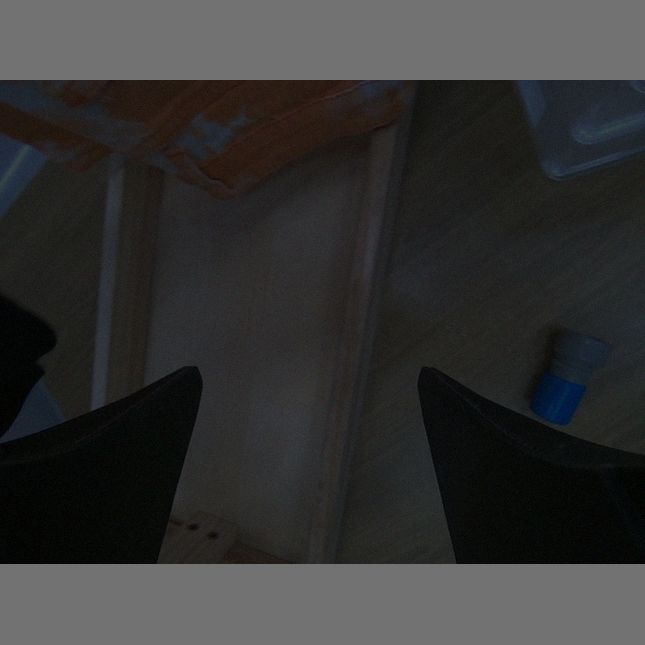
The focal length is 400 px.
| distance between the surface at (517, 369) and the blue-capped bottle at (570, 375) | 4.0 cm. |
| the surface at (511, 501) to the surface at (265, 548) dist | 35.4 cm. |
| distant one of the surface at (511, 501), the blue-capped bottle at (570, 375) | The blue-capped bottle at (570, 375). |
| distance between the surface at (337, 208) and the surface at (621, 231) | 20.7 cm. |
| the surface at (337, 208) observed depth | 32.5 cm. |
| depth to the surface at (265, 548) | 37.0 cm. |
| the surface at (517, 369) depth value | 30.0 cm. |
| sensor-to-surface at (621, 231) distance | 27.3 cm. |
